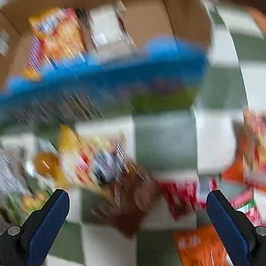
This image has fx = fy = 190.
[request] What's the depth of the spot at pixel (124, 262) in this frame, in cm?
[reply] About 21.2 cm.
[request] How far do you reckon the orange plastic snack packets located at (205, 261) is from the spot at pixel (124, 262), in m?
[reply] Close to 0.111 m.
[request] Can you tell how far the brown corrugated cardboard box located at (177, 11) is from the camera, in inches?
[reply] 9.3 in from the camera.
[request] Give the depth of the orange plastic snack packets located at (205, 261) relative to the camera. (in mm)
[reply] It's roughly 187 mm from the lens.
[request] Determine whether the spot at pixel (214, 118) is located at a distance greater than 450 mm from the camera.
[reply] no
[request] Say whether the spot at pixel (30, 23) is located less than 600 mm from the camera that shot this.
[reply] yes
